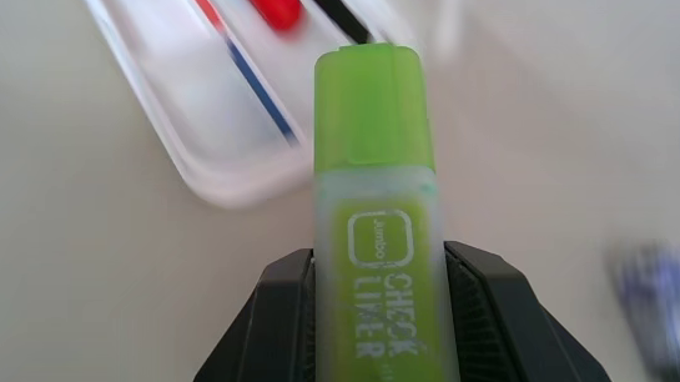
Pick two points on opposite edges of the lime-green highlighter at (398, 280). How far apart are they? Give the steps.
True size ≈ 2.2 cm
Edges: (320, 281), (446, 280)
Apparent size = √((446 − 320)² + (281 − 280)²) = 126 px
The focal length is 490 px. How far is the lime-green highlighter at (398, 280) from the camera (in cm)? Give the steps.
Depth = focal length × true size / apparent size = 490 × 2.2 / 126 = 8.6 cm
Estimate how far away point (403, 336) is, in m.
0.077
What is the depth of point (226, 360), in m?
0.065
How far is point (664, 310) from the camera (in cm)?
12.7
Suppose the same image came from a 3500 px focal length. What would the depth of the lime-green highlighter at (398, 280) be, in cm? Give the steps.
Depth = focal length × true size / apparent size = 3500 × 2.2 / 126 = 61.1 cm
